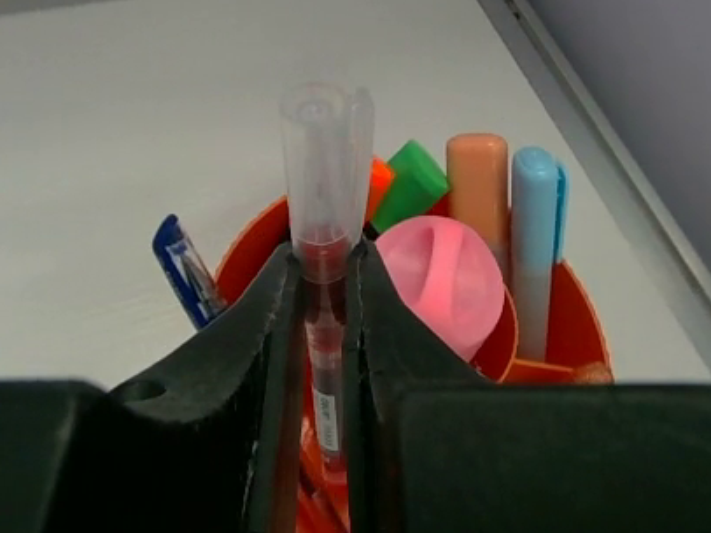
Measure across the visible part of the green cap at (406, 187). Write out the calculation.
Real size: about 3.4 cm
Edges: (373, 221), (435, 159)
Size in pixels = sqrt((435 - 373)^2 + (221 - 159)^2) = 88 px
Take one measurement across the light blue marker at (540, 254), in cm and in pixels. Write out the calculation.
Real size: about 1.7 cm
Edges: (512, 254), (559, 254)
Size in pixels = 559 - 512 = 47 px
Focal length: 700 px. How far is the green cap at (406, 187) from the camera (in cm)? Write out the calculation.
Depth = focal length * real size / size in pixels = 700 * 3.4 / 88 = 27.0 cm
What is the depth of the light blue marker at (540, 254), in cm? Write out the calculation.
Depth = focal length * real size / size in pixels = 700 * 1.7 / 47 = 25.3 cm
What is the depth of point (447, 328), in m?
0.185
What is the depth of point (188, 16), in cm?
45.0
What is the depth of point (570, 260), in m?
0.385
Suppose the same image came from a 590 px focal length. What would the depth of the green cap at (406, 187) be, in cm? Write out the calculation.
Depth = focal length * real size / size in pixels = 590 * 3.4 / 88 = 22.8 cm
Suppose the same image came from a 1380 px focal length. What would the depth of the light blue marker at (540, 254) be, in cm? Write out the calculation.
Depth = focal length * real size / size in pixels = 1380 * 1.7 / 47 = 49.9 cm
